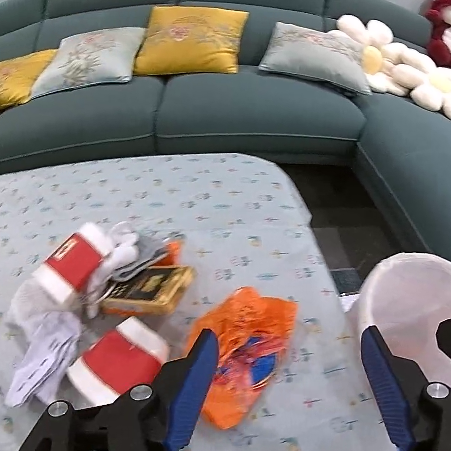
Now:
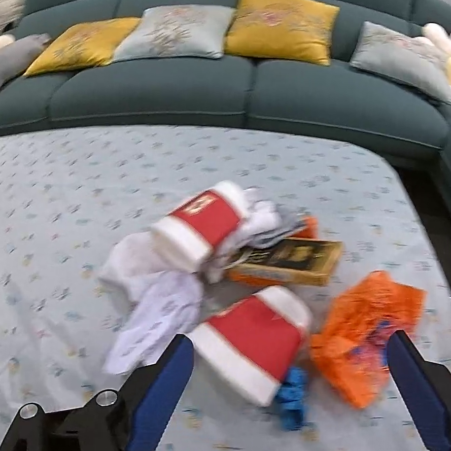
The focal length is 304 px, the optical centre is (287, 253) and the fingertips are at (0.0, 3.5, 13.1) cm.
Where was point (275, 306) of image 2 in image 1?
[130, 337]
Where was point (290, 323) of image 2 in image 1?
[144, 351]
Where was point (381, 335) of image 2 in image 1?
[250, 352]
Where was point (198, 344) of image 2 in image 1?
[74, 377]
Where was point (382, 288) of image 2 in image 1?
[244, 305]
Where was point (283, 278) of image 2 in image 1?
[136, 309]
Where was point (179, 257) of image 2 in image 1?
[52, 299]
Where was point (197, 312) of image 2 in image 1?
[76, 347]
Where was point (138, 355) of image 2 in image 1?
[30, 389]
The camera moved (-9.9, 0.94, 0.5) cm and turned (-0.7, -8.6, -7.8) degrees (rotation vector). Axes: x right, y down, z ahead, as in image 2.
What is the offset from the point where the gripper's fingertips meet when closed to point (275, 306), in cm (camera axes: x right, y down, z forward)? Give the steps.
Match in image 1: (130, 337)
Lens distortion: too large to triangulate
Depth ~ 24.5 cm
Right of the camera = (x - centre x) * depth / focal length = (275 - 287) * 24.5 / 304 = -1.0 cm
Down from the camera = (y - centre y) * depth / focal length = (306 - 253) * 24.5 / 304 = 4.3 cm
From the fingertips = (right, down, depth) - fingertips = (-1.0, 4.3, 24.5) - (0.0, 3.5, 13.1) = (-1.0, 0.8, 11.4) cm
Between the fingers? no
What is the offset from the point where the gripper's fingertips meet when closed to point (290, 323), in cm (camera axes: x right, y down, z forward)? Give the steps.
Match in image 1: (144, 351)
Lens distortion: too large to triangulate
Depth ~ 24.2 cm
Right of the camera = (x - centre x) * depth / focal length = (290 - 287) * 24.2 / 304 = 0.2 cm
Down from the camera = (y - centre y) * depth / focal length = (323 - 253) * 24.2 / 304 = 5.6 cm
From the fingertips = (right, down, depth) - fingertips = (0.2, 5.6, 24.2) - (0.0, 3.5, 13.1) = (0.2, 2.1, 11.1) cm
Between the fingers? no
